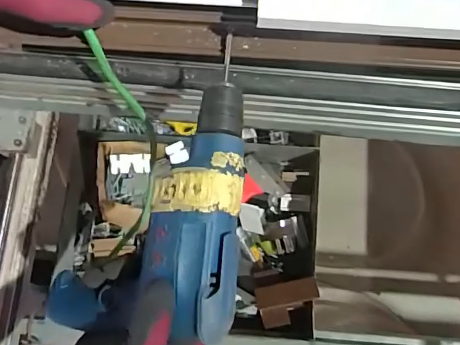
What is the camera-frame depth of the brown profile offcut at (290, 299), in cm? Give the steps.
Edges: (258, 309), (319, 295)
Physical span across the line of sight ~ 9.5 cm
Apparent span = sqrt((319 - 258)**2 + (309 - 295)**2) = 63 px
Focal length ~ 450 px
Depth = focal length * physical span / apparent span = 450 * 9.5 / 63 = 67.9 cm
